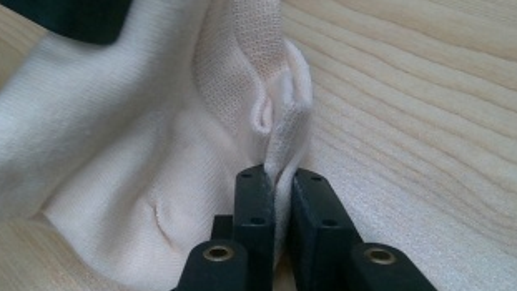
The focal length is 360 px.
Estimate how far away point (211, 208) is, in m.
0.099
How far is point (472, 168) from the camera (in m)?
0.113
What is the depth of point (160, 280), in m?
0.093
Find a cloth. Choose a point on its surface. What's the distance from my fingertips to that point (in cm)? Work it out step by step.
Where the fingertips would meet: pixel (277, 207), depth ≈ 11.2 cm
Cloth: pixel (113, 140), depth ≈ 8.4 cm
Forward = object depth − fingertip depth = 8.4 − 11.2 = -2.8 cm
Right of the fingertips ≈ -4.0 cm
Down from the fingertips ≈ -1.7 cm
Total distance = √(forward² + right² + down²) = √((-2.8)² + (-4.0)² + (-1.7)²) = 5.2 cm
